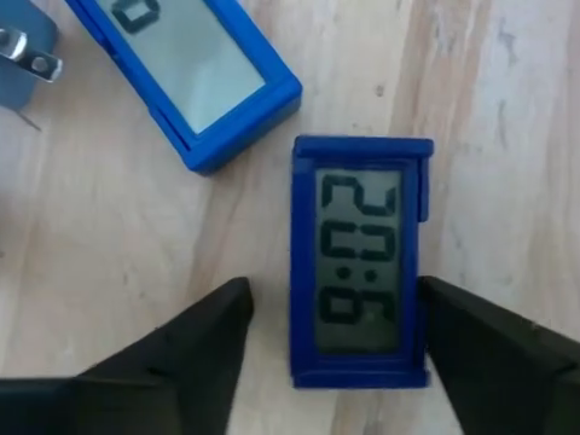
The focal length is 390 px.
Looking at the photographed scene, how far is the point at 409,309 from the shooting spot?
0.090 metres

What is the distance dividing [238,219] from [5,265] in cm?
6.5

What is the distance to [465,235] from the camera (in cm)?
10.5

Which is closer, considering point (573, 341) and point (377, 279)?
point (573, 341)

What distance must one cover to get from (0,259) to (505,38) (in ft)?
0.490

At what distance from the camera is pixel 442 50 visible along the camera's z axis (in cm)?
10.4

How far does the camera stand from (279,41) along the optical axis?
0.341 feet

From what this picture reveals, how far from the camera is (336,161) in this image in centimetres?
8.6

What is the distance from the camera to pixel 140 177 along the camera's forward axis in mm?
105

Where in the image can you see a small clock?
[359,259]

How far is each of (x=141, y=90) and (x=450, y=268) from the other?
0.090m

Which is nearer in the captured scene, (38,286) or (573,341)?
(573,341)

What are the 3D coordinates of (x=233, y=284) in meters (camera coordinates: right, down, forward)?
(-0.014, 0.017, 0.100)

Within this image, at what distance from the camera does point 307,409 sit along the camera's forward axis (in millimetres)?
107

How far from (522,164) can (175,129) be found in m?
0.090

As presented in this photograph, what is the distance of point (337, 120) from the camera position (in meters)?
0.105

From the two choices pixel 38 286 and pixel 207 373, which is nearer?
pixel 207 373

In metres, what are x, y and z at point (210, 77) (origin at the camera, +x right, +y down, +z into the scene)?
(-0.018, -0.032, 0.091)
